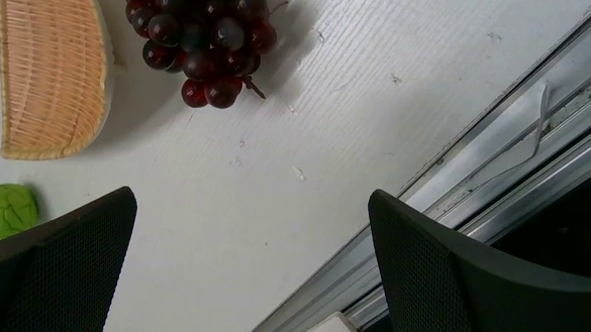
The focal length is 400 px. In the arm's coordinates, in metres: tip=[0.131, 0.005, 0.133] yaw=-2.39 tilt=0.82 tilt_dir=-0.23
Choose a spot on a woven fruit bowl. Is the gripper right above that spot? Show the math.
Woven fruit bowl: pixel (53, 35)
Where the gripper would land: (359, 141)
Error right in the picture ≈ -0.310 m
Error up in the picture ≈ 0.074 m
Picture right, in the arm's axes = (cos(yaw), sin(yaw)) = (cos(-2.39), sin(-2.39)) = (-0.731, -0.683)
Picture up, in the arm's axes = (-sin(yaw), cos(yaw)) = (0.683, -0.731)
Move = error right × picture right + error up × picture up = -0.310 × (-0.731, -0.683) + 0.074 × (0.683, -0.731) = (0.277, 0.158) m
Target = tip + move = (0.131, 0.005) + (0.277, 0.158) = (0.408, 0.163) m
Length of the move = √(0.277² + 0.158²) = 0.319 m
Lined up (within 0.02 m)? 0.319 ≥ 0.02, so no
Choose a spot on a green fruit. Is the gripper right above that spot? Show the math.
Green fruit: pixel (1, 212)
Where the gripper would land: (359, 141)
Error right in the picture ≈ -0.380 m
Error up in the picture ≈ -0.113 m
Picture right, in the arm's axes = (cos(yaw), sin(yaw)) = (cos(-2.39), sin(-2.39)) = (-0.731, -0.683)
Picture up, in the arm's axes = (-sin(yaw), cos(yaw)) = (0.683, -0.731)
Move = error right × picture right + error up × picture up = -0.380 × (-0.731, -0.683) + (-0.113) × (0.683, -0.731) = (0.201, 0.342) m
Target = tip + move = (0.131, 0.005) + (0.201, 0.342) = (0.332, 0.347) m
Length of the move = √(0.201² + 0.342²) = 0.397 m
Lined up (within 0.02 m)? 0.397 ≥ 0.02, so no
